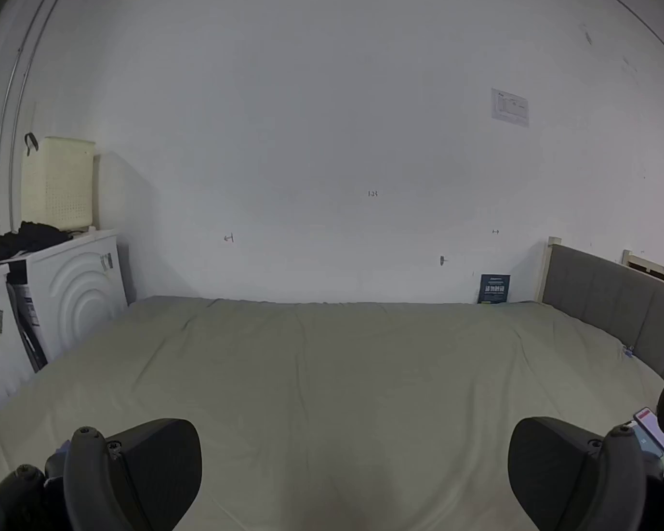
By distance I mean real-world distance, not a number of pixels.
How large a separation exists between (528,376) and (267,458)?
2.236 ft

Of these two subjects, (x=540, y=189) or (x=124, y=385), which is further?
(x=540, y=189)

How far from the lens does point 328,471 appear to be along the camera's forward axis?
376mm

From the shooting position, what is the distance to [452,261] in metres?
1.21

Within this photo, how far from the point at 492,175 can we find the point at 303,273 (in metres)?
1.00

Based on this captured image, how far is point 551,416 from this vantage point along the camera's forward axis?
0.42 meters

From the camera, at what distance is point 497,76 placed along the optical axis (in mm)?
987

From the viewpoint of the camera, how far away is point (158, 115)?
1090 mm

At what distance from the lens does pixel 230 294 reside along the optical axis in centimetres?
127.9

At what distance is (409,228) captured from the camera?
118.3 cm

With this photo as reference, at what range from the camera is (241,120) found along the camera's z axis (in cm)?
110.1

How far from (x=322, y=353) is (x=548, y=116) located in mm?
1584

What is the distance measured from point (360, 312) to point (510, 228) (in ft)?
2.81

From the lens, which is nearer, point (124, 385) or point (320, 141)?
point (124, 385)

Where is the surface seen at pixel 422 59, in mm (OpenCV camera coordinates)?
(390, -972, 1000)

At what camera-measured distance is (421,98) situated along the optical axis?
104.9 centimetres

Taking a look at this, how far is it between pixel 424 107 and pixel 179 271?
1403 millimetres

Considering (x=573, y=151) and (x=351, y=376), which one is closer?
(x=351, y=376)

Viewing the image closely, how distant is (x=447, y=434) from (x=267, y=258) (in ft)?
3.35

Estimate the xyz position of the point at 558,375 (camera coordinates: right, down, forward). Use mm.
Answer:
(639, 304, 553)

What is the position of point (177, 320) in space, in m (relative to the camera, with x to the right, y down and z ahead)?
(-0.593, 0.199, 0.931)
